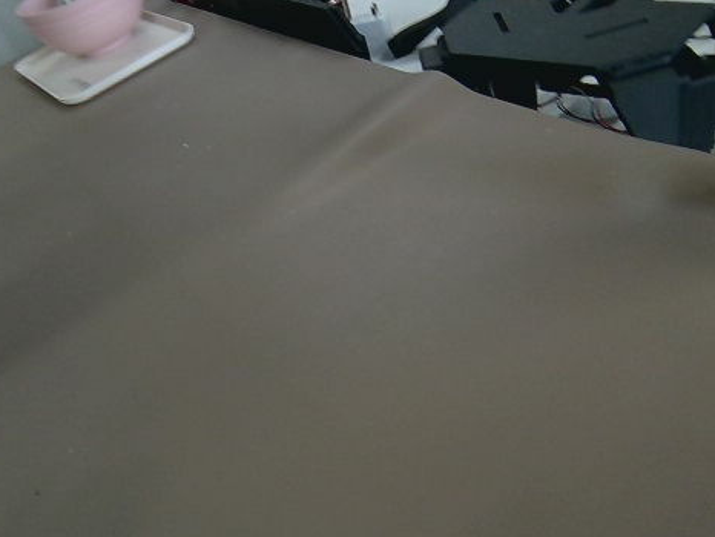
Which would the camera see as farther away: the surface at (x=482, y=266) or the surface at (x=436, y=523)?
the surface at (x=482, y=266)
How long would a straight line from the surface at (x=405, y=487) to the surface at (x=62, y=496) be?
approx. 22.2 centimetres
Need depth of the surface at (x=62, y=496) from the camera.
approx. 43.7 centimetres
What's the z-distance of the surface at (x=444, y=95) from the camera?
approx. 67.5 centimetres
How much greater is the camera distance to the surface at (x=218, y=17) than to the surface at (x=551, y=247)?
approx. 57.8 centimetres
